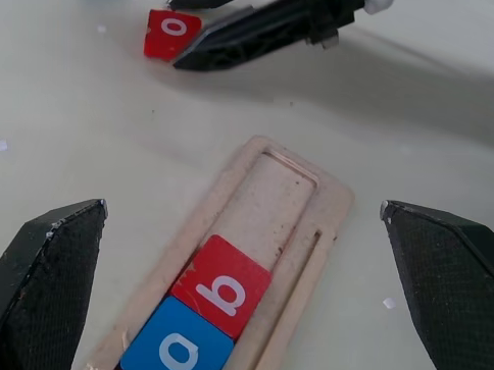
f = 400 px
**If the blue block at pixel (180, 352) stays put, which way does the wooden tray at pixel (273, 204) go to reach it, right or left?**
Left.

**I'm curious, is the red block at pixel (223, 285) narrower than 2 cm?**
No.

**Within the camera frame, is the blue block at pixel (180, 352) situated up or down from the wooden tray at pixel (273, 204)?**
Down.

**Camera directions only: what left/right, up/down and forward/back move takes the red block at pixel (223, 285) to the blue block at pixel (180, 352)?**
Left by 1.6 cm, then down by 2.0 cm, then back by 1.5 cm.

